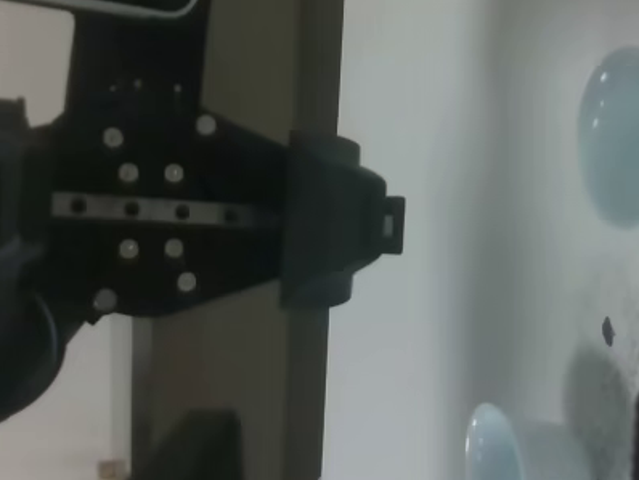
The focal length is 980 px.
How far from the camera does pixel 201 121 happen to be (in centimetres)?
27.5

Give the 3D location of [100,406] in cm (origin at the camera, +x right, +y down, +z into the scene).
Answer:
(-42.1, 32.1, 196.3)

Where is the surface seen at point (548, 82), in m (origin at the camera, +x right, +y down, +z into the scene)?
(0.100, -0.069, 0.422)

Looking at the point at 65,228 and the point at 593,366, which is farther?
the point at 593,366

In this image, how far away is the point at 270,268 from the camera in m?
0.289

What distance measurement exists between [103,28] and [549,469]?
0.763 feet

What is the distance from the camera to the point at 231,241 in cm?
28.5

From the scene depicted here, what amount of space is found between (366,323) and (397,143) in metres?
0.145

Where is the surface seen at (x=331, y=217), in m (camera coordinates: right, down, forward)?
(0.003, -0.006, 0.274)

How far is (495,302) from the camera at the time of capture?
48.5 centimetres

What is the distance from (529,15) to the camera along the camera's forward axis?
43.6cm

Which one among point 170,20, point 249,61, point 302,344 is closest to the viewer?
point 170,20

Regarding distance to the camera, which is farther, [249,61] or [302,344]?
[302,344]

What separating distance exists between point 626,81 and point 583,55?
106 mm

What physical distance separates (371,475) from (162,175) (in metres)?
0.465

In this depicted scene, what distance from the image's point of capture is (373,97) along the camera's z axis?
66.7 centimetres

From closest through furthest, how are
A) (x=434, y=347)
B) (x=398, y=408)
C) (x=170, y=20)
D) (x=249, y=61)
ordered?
(x=170, y=20) → (x=434, y=347) → (x=398, y=408) → (x=249, y=61)

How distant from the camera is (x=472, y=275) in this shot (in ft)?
1.674

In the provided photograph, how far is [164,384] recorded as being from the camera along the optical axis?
1.915 meters

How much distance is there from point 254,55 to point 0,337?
1490 mm

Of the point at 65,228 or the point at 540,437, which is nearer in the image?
the point at 65,228

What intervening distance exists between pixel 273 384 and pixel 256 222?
5.619ft

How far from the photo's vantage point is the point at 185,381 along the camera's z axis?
6.306 ft
